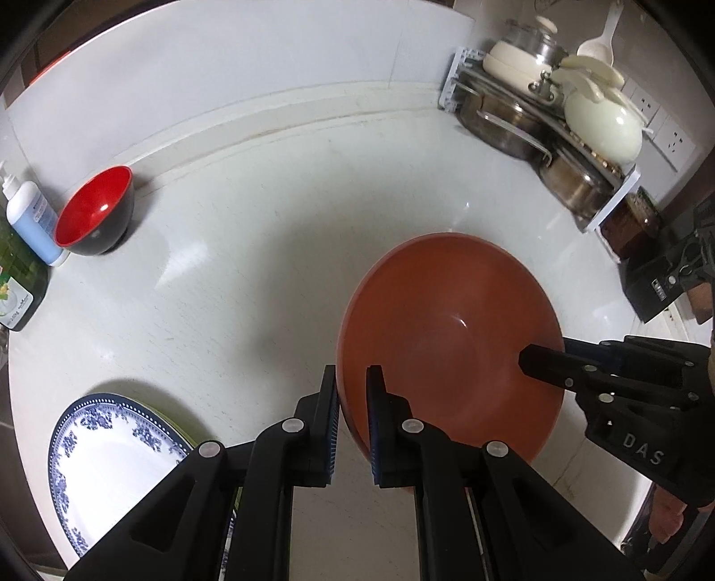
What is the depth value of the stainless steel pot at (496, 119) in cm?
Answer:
32.3
